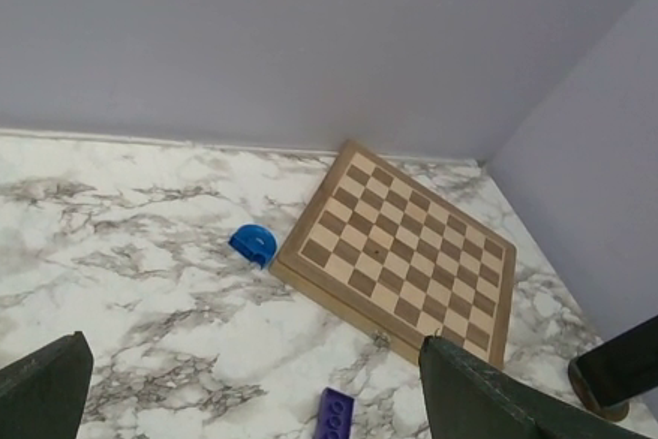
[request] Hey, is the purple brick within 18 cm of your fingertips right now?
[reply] No.
